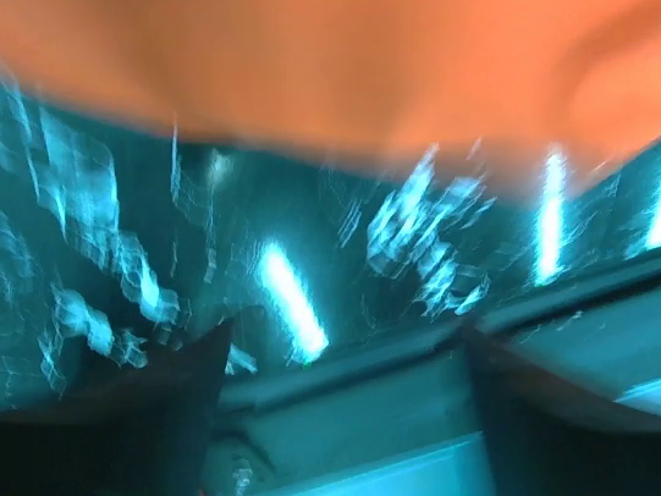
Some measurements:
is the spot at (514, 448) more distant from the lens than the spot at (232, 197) No
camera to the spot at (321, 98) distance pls 15.9 cm
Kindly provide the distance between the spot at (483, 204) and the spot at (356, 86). 8.3 cm
